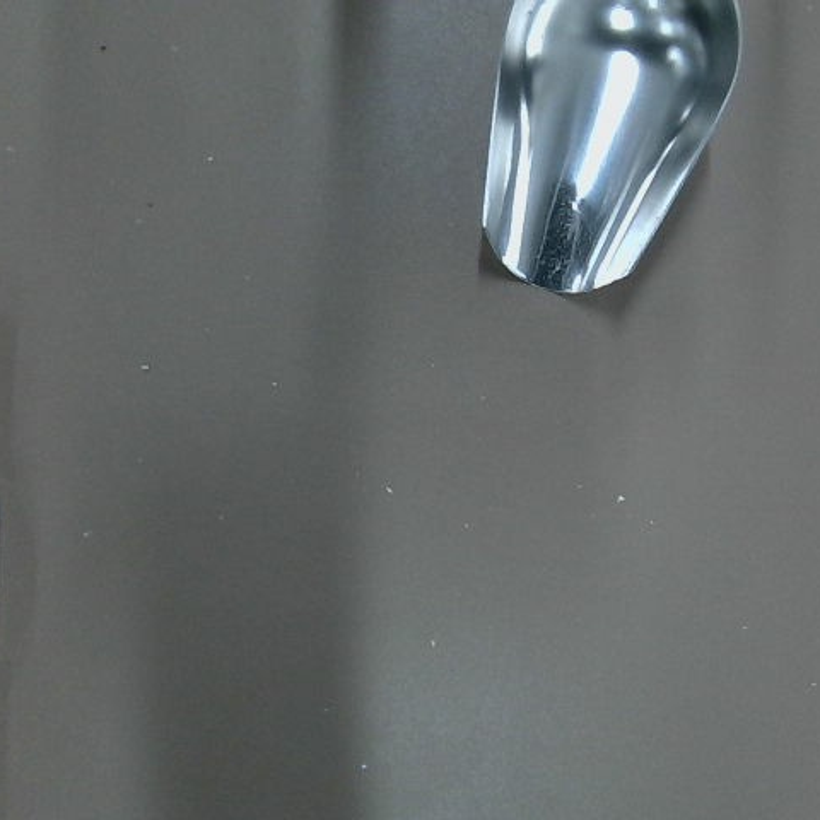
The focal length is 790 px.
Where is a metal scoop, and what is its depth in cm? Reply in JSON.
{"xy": [614, 86], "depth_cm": 34.0}
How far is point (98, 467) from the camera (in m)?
0.34
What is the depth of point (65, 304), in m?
0.34
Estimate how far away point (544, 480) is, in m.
0.35
